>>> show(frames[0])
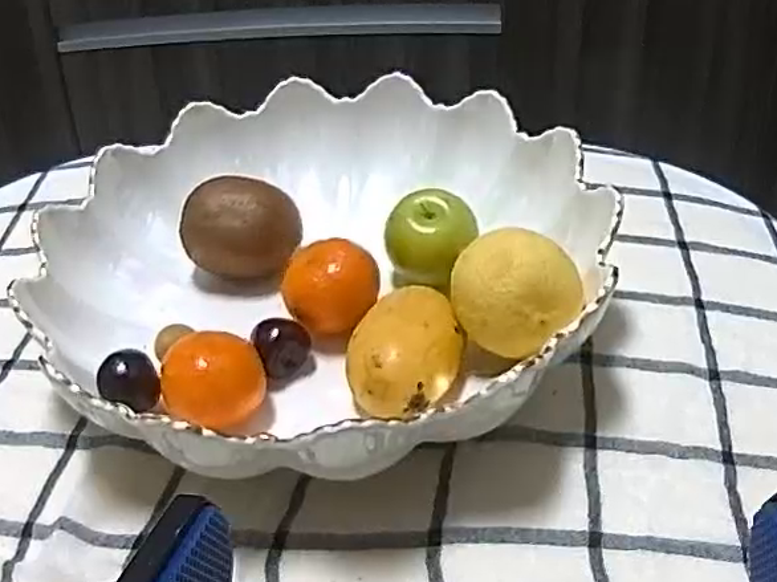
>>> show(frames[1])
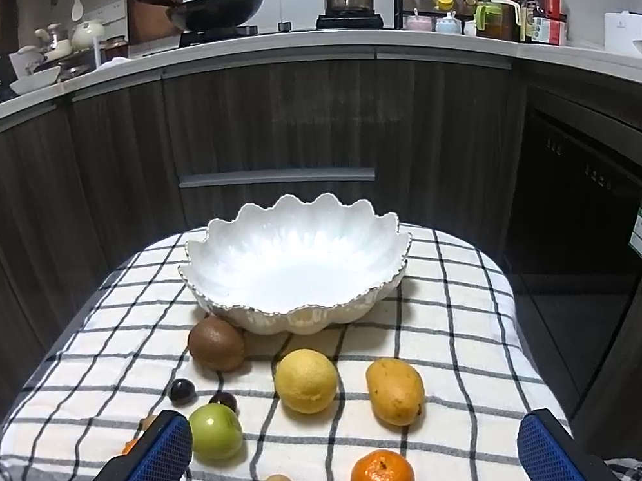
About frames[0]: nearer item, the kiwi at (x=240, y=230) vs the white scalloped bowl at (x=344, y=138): the kiwi
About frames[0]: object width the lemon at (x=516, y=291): 5.6 centimetres
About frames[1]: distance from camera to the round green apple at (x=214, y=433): 28.4 centimetres
